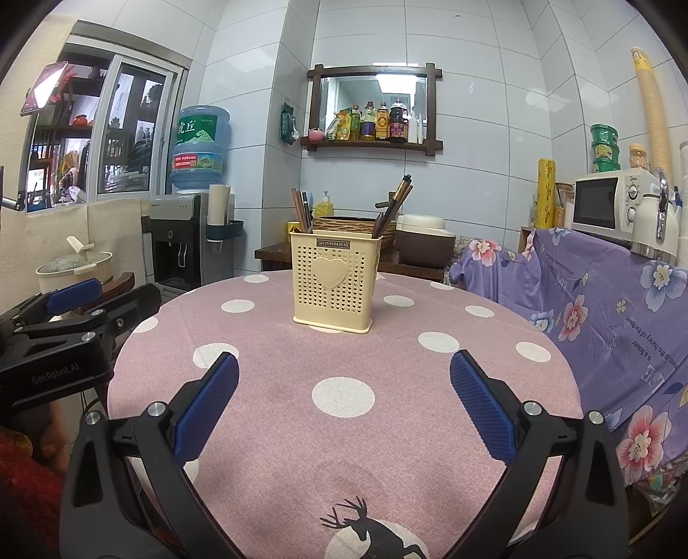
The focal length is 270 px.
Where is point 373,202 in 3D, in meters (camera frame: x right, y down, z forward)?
(0.160, -0.408, 1.397)

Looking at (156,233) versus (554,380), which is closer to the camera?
(554,380)

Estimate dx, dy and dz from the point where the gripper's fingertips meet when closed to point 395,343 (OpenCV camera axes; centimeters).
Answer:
(7.9, 6.6, 26.9)

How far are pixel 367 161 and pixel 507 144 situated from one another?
811mm

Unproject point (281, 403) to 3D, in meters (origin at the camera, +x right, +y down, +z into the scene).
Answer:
(-0.067, 0.135, 0.254)

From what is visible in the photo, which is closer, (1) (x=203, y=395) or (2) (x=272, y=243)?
(1) (x=203, y=395)

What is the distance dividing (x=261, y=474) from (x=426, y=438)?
0.506 ft

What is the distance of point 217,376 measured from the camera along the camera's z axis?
87 millimetres

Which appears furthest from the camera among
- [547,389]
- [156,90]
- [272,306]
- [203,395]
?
[156,90]

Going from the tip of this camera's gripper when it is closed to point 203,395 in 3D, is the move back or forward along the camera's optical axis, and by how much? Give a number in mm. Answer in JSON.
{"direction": "back", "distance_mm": 54}

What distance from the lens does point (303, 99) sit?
1.281 m

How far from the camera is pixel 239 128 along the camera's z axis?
1.056m

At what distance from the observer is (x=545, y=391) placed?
25.3 centimetres

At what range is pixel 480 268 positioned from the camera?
0.865m

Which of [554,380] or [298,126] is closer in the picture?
[554,380]

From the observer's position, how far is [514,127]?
3.531 feet

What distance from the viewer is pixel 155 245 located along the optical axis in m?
0.992

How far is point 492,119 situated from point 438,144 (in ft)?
1.268

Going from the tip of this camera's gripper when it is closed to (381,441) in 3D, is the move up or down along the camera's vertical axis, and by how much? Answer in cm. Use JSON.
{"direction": "down", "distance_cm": 11.6}

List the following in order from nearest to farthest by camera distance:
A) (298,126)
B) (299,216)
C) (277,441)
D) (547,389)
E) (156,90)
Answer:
(277,441) → (547,389) → (299,216) → (156,90) → (298,126)

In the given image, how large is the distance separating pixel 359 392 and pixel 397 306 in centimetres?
29.1

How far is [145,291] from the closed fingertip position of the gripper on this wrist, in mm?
117

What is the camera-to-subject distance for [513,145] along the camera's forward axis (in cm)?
111.2

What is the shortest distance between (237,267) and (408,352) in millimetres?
1078

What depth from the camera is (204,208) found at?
37.09 inches

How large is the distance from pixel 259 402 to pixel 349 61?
1.729 metres

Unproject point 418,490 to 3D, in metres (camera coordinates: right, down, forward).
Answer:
(0.059, 0.169, 0.153)
